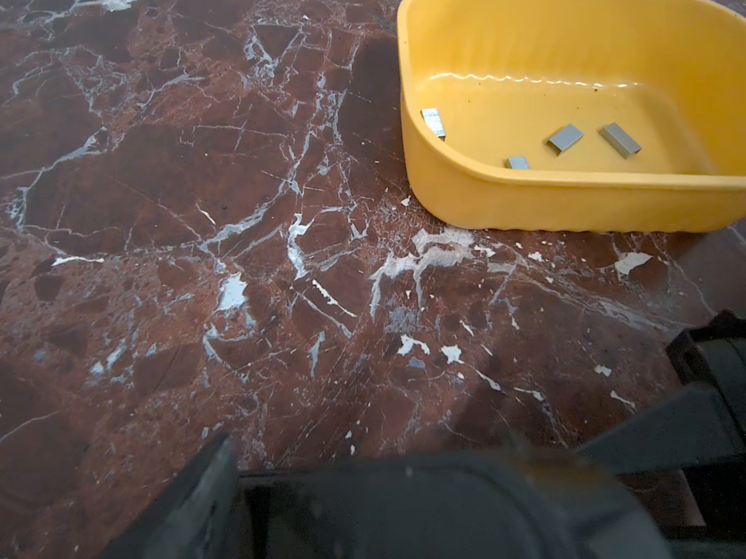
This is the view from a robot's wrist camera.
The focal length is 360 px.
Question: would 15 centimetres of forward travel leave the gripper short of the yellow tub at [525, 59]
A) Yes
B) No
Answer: A

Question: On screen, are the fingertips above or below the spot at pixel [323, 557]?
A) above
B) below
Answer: A

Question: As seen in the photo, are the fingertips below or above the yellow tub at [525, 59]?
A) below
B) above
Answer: A

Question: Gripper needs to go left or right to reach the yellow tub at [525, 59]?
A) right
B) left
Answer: A

